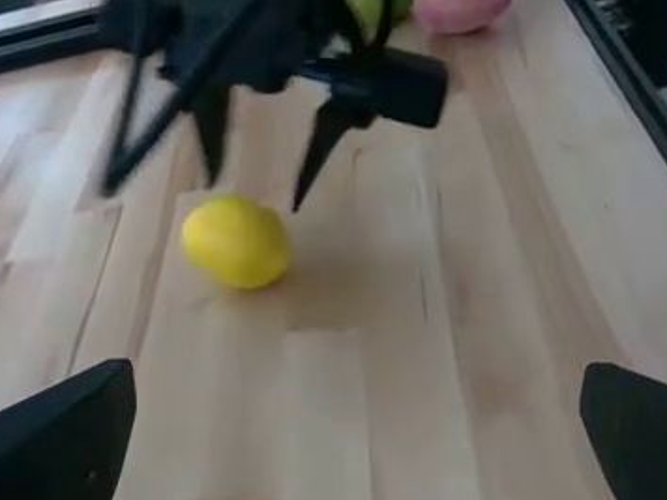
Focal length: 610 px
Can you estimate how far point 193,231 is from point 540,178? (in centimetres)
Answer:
Around 22.2 centimetres.
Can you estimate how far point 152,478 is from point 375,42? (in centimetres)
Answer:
Around 24.4 centimetres.
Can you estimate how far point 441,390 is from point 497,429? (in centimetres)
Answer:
Around 3.4 centimetres.
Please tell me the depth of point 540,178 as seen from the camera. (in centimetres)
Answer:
Around 39.8 centimetres.
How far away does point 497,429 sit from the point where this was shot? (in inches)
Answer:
Around 11.4 inches.
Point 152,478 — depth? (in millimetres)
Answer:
Around 308 millimetres.
